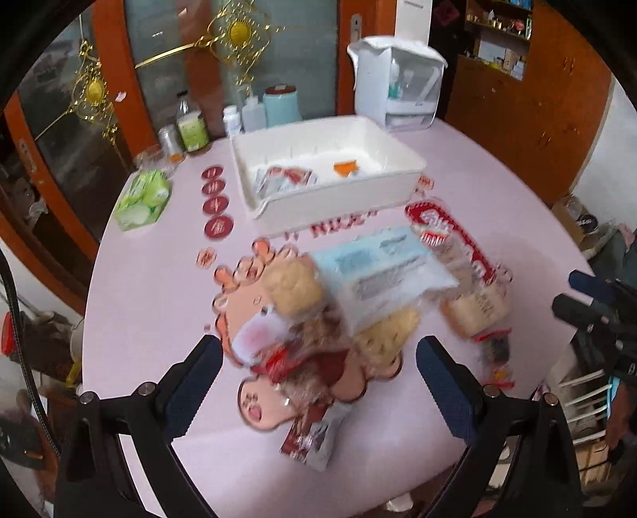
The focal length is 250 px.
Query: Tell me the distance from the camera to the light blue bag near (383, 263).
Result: 290 mm
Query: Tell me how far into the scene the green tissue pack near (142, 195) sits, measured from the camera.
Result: 410 mm
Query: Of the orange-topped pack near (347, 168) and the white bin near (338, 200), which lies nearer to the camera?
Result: The white bin
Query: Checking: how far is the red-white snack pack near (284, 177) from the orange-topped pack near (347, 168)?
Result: 151 mm
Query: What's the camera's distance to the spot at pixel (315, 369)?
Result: 257 mm
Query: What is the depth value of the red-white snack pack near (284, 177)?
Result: 399 mm
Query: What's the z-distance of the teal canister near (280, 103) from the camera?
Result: 528 mm
